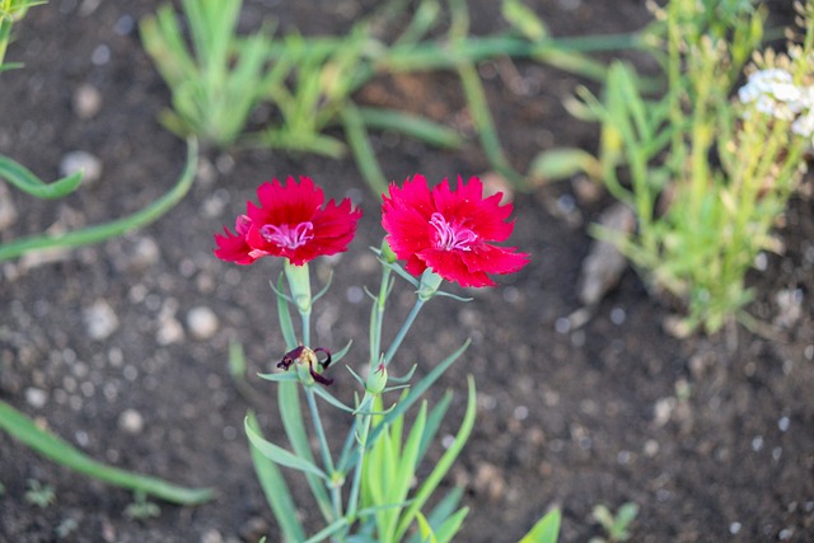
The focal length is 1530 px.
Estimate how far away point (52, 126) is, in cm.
55.3
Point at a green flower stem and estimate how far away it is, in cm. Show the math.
Location: (324, 453)
Edge pixels: (308, 387), (341, 516)
Span in the image = sqrt((341 - 308)**2 + (516 - 387)**2) = 133 px
True span ~ 3.4 cm
Distance = focal length * true span / span in the image = 1530 * 3.4 / 133 = 39.1 cm
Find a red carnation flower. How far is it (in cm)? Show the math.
Location: (450, 230)
Edge pixels: (383, 204), (527, 261)
Span in the image = sqrt((527 - 383)**2 + (261 - 204)**2) = 155 px
True span ~ 3.4 cm
Distance = focal length * true span / span in the image = 1530 * 3.4 / 155 = 33.6 cm
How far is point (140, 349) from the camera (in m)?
0.491
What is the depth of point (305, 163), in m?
0.556
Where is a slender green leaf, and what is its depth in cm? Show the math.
Location: (302, 440)
Edge pixels: (282, 382), (328, 520)
Span in the image = sqrt((328 - 282)**2 + (520 - 382)**2) = 145 px
True span ~ 3.7 cm
Distance = focal length * true span / span in the image = 1530 * 3.7 / 145 = 39.0 cm
